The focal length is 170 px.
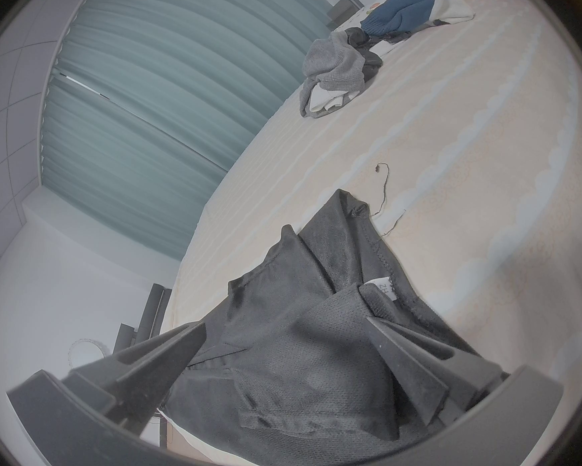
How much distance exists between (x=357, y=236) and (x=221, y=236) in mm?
456

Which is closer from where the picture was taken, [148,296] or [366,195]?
[366,195]

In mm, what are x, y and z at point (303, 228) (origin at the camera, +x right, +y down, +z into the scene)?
(14, -4, 193)

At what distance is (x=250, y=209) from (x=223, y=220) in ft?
0.735

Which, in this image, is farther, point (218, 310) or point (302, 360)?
point (218, 310)

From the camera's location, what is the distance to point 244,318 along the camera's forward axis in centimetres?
19.8

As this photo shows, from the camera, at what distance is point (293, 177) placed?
0.302 metres

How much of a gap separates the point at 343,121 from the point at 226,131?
1325 mm

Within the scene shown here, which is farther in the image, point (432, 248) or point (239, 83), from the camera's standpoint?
point (239, 83)

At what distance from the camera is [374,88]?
236mm

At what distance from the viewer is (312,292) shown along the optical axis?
14.1 centimetres

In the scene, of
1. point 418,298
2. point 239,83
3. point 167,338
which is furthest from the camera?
point 239,83

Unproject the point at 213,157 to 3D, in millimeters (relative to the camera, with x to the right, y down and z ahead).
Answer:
(-683, -675, 1379)

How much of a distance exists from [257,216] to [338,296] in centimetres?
26.5

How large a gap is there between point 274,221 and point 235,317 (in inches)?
6.08

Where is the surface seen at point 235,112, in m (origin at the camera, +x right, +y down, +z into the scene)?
(-0.423, -0.950, 1.150)

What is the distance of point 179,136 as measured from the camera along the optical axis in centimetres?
119.0

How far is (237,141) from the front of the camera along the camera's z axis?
1.311m

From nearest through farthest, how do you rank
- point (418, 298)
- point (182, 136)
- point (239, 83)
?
point (418, 298), point (239, 83), point (182, 136)

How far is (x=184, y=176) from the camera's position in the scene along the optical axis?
4.784 feet

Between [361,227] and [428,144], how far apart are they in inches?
4.06

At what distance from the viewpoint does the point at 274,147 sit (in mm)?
524

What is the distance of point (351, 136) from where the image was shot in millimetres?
223
